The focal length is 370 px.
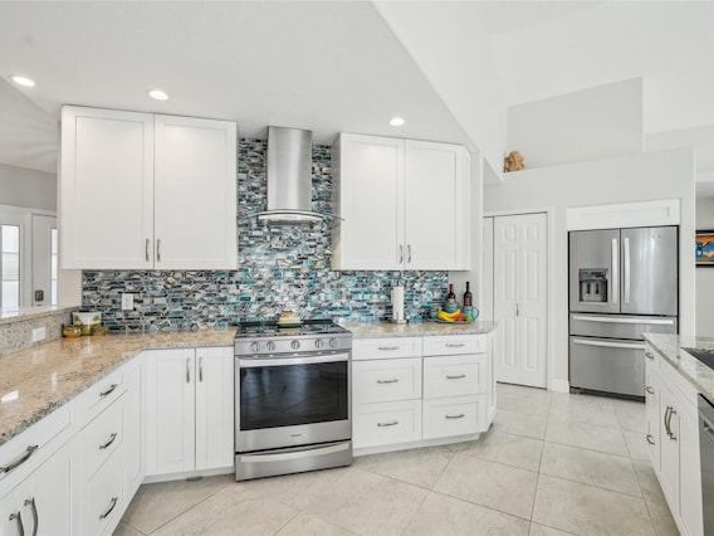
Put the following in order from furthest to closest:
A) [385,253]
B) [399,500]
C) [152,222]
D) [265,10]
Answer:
[385,253] > [152,222] > [399,500] > [265,10]

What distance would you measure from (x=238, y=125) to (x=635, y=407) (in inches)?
175

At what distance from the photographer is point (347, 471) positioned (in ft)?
8.05

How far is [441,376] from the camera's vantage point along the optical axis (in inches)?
108

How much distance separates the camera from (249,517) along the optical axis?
1.97m

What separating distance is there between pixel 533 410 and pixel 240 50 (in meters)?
3.73

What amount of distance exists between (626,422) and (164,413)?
12.2ft

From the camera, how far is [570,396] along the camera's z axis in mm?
3891

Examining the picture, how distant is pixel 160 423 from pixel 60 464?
0.95m

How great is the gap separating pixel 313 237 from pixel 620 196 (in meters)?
3.15

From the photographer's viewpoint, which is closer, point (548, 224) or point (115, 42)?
point (115, 42)

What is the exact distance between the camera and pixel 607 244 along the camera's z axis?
3.80 meters

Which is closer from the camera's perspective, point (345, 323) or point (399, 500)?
point (399, 500)

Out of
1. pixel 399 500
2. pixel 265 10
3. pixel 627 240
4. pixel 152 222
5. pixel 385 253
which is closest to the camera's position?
pixel 265 10

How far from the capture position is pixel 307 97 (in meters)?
2.36

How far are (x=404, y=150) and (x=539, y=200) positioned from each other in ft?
6.40

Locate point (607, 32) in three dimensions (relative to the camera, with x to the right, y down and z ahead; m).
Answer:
(2.30, -2.16, 3.38)

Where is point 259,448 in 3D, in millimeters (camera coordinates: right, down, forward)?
(-620, 1147, 2342)

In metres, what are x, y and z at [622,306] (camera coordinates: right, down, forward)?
(2.70, 0.39, 3.75)

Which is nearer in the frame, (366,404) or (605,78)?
(366,404)

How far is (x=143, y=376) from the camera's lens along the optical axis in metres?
2.18

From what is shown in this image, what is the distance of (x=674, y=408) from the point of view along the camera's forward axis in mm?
1769

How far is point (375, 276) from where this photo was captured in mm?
3305
